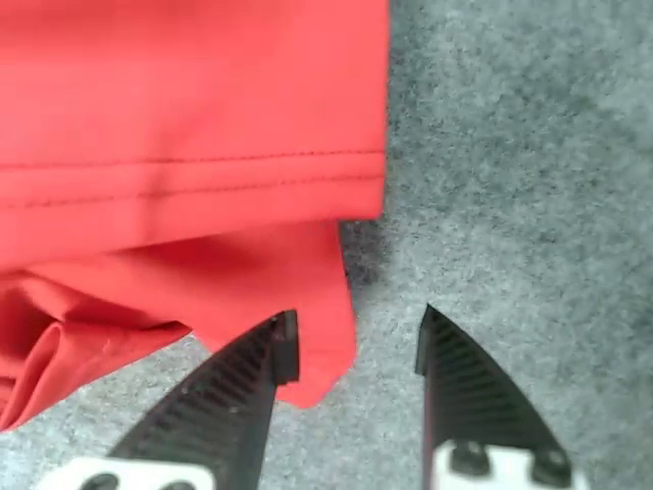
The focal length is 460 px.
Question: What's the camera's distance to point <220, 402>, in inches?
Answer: 3.7 in

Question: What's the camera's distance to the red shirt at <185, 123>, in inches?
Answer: 4.2 in

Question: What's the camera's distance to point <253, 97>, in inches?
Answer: 4.2 in

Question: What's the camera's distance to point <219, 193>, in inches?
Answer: 4.4 in

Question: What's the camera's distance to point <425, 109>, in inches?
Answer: 6.5 in

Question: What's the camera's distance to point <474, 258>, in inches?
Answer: 7.3 in

